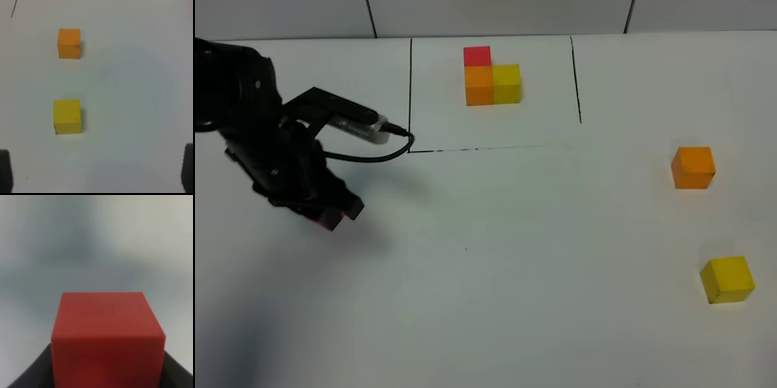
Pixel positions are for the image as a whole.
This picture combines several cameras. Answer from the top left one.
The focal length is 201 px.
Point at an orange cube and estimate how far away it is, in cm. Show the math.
Pixel: (69, 43)
Endpoints: (69, 28), (69, 58)
Apparent span = 58 - 28 = 30 px
True span: about 6.3 cm
Distance = focal length * true span / apparent span = 201 * 6.3 / 30 = 42.2 cm
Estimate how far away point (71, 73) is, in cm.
42.9
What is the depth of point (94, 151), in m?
0.341
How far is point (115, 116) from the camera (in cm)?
37.6
